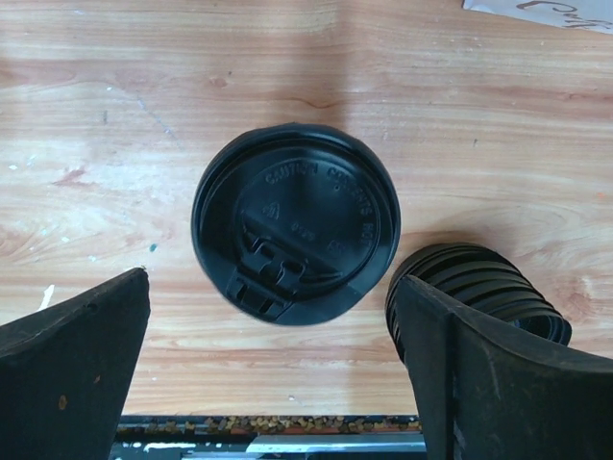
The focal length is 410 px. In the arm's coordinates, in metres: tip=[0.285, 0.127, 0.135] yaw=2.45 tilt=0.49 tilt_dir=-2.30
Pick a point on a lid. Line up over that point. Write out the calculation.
Lid: pixel (296, 225)
Going straight down, the gripper lands at: (273, 250)
Offset right in the picture ≈ 0.010 m
Offset up in the picture ≈ 0.011 m
Picture right, in the arm's axes = (cos(yaw), sin(yaw)) = (cos(2.45), sin(2.45)) = (-0.770, 0.638)
Picture up, in the arm's axes = (-sin(yaw), cos(yaw)) = (-0.638, -0.770)
Move = offset right · picture right + offset up · picture up = 0.010 · (-0.770, 0.638) + 0.011 · (-0.638, -0.770) = (-0.015, -0.002) m
Target = tip + move = (0.285, 0.127) + (-0.015, -0.002) = (0.270, 0.125) m
Length of the move = √((-0.015)² + (-0.002)²) = 0.015 m
Lined up before the move (within 0.02 m)? 0.015 < 0.02, so yes
